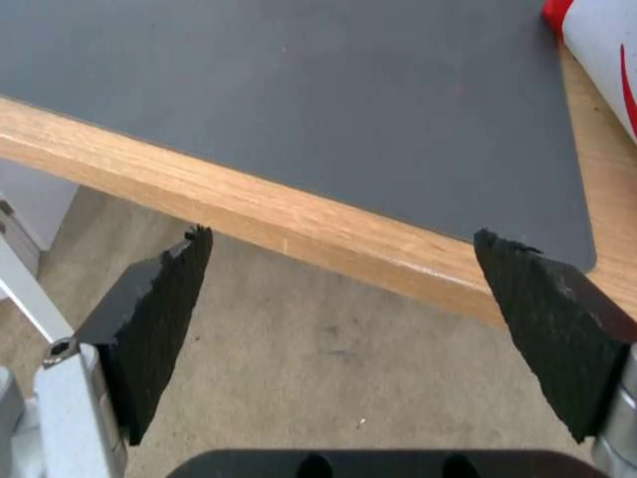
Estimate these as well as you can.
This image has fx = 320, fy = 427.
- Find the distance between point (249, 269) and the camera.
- 113.9 centimeters
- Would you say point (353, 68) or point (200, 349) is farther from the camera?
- Point (200, 349)
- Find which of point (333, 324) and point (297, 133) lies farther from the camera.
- Point (333, 324)
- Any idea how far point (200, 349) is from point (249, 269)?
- 25.4 centimeters
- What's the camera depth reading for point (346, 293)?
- 107.7 centimeters
